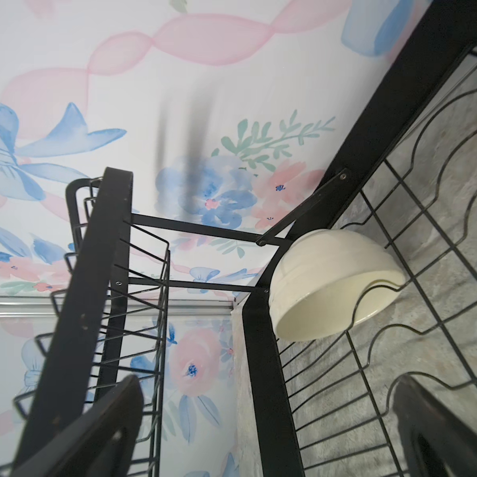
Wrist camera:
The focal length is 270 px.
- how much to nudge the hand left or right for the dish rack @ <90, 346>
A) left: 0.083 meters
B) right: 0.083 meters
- A
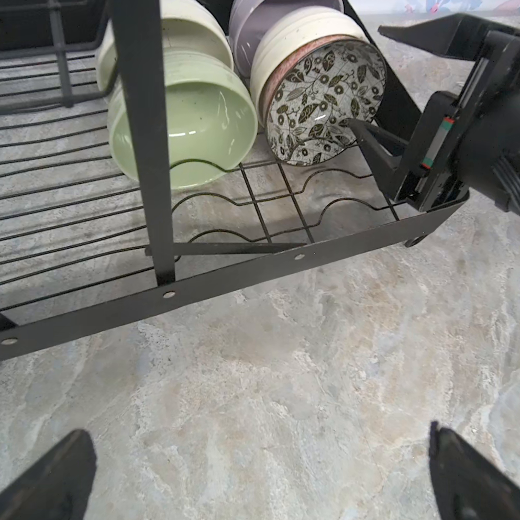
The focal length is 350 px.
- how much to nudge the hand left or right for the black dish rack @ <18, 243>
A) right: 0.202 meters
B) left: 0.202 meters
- B
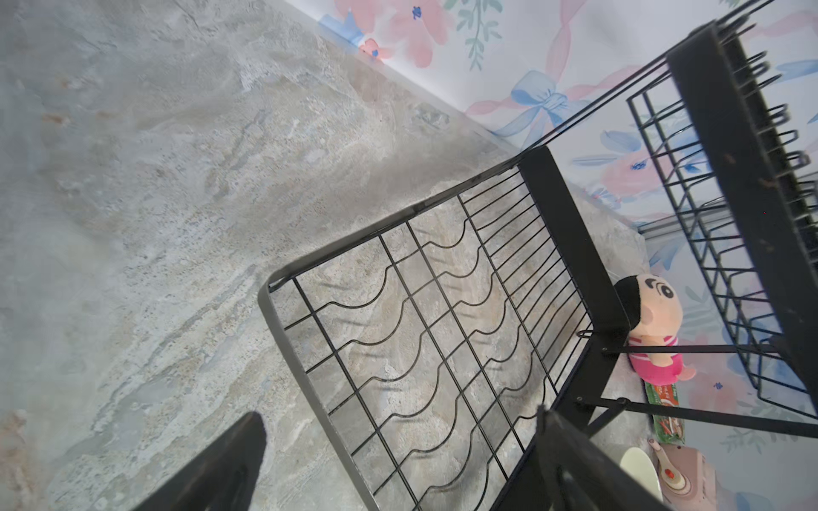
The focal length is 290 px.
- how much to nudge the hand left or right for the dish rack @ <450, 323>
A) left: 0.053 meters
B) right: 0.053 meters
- B
